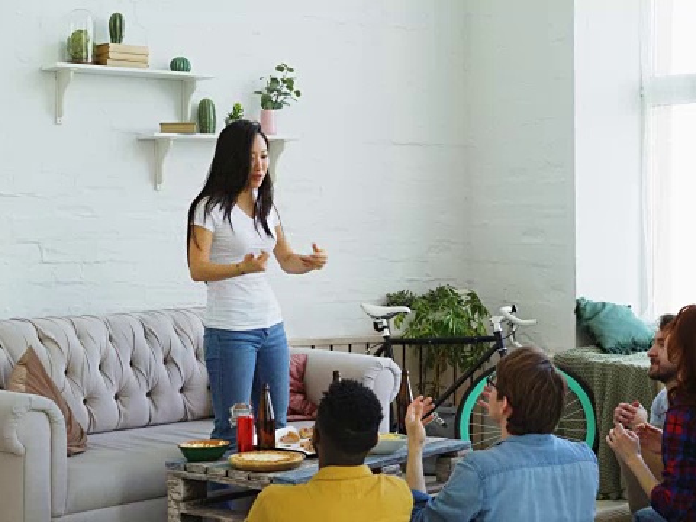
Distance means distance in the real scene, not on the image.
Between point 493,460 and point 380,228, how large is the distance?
11.7 ft

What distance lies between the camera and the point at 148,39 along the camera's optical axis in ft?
17.9

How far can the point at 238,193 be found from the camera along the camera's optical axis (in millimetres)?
4352

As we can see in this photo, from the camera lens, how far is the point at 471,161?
6578 mm

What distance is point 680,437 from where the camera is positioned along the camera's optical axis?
9.86ft

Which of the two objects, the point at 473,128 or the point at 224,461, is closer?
the point at 224,461

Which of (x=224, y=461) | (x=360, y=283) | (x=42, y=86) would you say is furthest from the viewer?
(x=360, y=283)

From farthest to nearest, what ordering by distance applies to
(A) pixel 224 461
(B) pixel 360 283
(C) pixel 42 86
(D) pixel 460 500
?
(B) pixel 360 283 > (C) pixel 42 86 > (A) pixel 224 461 > (D) pixel 460 500

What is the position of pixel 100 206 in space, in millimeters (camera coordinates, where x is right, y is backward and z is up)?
(-1009, -5348, 222)

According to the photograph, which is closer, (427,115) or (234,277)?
(234,277)

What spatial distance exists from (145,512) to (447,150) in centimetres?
280

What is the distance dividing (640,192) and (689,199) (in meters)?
0.30

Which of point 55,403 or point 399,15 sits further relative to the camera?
point 399,15

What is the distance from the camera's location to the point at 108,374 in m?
4.90

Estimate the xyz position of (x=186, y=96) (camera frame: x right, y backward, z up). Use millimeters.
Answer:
(-685, -5542, 697)

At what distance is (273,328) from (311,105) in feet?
6.17

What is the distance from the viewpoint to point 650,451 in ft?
11.4

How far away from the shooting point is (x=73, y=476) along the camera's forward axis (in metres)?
4.25

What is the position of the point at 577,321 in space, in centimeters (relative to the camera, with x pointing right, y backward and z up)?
(107, -604, -28)

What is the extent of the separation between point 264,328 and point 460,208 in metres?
2.44

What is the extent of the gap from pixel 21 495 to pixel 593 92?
10.9ft

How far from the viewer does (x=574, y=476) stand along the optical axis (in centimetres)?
283

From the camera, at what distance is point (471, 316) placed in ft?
20.6
